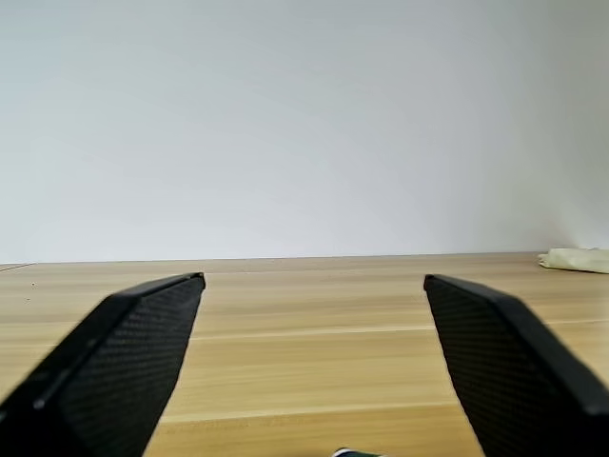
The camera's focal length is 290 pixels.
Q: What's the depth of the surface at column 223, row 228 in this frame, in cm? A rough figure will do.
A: 57 cm
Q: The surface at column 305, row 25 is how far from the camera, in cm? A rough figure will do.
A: 51 cm
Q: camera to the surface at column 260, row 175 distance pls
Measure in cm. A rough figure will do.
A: 56 cm
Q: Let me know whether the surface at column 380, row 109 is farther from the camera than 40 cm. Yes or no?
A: yes
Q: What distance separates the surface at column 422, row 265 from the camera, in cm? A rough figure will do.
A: 55 cm
